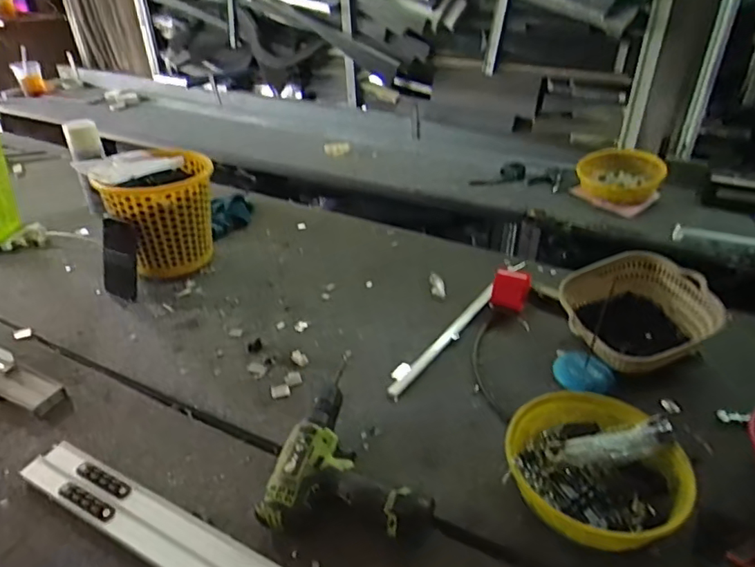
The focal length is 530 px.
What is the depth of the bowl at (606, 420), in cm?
60.5
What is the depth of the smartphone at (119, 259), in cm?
96.2
